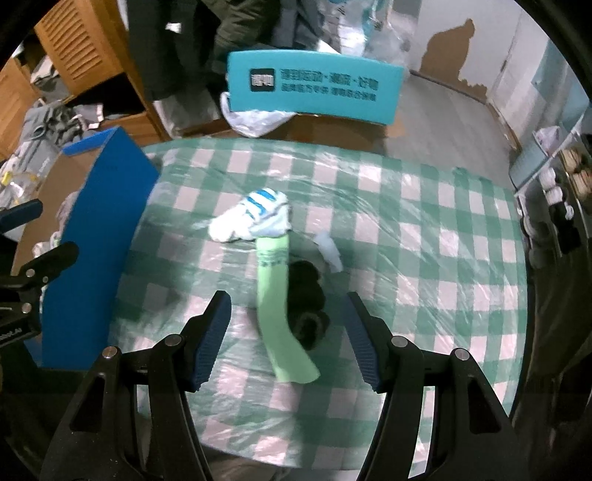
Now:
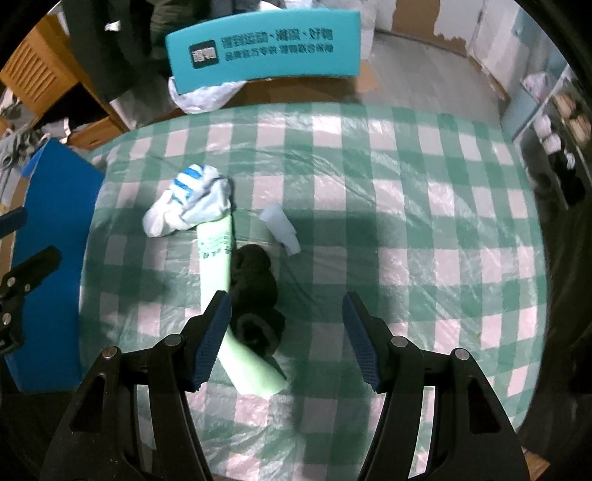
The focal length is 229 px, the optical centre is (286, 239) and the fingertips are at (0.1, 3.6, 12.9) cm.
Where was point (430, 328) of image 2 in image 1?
[430, 340]
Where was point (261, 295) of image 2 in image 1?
[313, 301]
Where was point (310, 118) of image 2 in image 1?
[358, 165]
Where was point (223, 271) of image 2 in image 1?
[282, 279]
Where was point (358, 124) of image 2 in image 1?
[394, 176]
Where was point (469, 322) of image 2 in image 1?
[460, 339]
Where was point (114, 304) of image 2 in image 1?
[161, 295]
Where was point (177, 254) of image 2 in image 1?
[234, 259]
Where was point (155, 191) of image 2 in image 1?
[217, 200]
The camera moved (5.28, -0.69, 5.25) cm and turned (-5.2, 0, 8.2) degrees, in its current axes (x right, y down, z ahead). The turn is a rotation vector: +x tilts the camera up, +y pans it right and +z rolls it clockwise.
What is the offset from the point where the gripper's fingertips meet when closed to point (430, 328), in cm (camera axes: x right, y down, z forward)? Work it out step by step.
In image 1: (430, 340)
Lens distortion: too large to triangulate
Depth by eye: about 16.8 cm
Right of the camera: about 13.2 cm
Down from the camera: about 8.2 cm
From the fingertips = (right, down, depth) - fingertips = (13.2, 8.2, 16.8) - (0.1, 3.6, 12.9) = (13.1, 4.6, 3.9) cm
Between the fingers? no
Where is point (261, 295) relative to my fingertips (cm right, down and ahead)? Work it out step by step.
In image 1: (313, 301)
Lens distortion: small
Without the rotation = (313, 301) rotated by (5.2, 0, -8.2) degrees = (319, 275)
Parallax in x = 319 - 261 = 58 px
Pixels from centre = 319 - 286 = 33 px
Depth = (focal length * move right - pixels from centre * move ahead) / parallax = (229 * 5.28 - 33 * 5.25) / 58 = (1209.12 - 173.25) / 58 = 1035.87 / 58 = 17.9 cm
Right of the camera: about -2.0 cm
Down from the camera: about 4.6 cm
From the fingertips = (right, down, depth) - fingertips = (-2.0, 4.6, 17.9) - (0.1, 3.6, 12.9) = (-2.1, 1.0, 5.0) cm
Between the fingers? no
